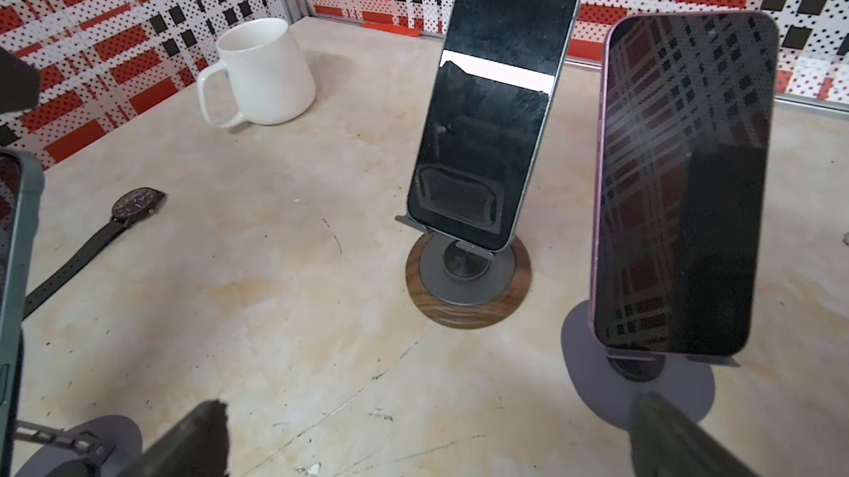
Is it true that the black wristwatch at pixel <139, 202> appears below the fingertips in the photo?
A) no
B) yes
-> A
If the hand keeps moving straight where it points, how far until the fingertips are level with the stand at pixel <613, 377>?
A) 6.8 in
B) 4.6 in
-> B
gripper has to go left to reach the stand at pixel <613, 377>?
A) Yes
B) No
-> B
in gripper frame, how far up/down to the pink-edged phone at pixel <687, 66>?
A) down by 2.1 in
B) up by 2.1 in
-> B
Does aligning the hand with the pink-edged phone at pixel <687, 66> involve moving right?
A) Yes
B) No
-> A
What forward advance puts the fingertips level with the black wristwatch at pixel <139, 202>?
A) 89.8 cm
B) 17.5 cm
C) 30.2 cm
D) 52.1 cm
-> C
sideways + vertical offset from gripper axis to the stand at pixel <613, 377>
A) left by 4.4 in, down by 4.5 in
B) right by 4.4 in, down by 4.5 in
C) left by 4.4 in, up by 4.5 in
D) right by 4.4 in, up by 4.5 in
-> B
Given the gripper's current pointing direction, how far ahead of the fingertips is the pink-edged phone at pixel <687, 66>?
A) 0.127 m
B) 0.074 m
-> A
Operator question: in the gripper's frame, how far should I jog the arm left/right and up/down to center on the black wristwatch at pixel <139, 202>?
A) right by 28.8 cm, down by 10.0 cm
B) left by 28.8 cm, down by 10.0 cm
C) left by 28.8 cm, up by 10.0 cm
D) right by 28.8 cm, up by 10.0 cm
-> B
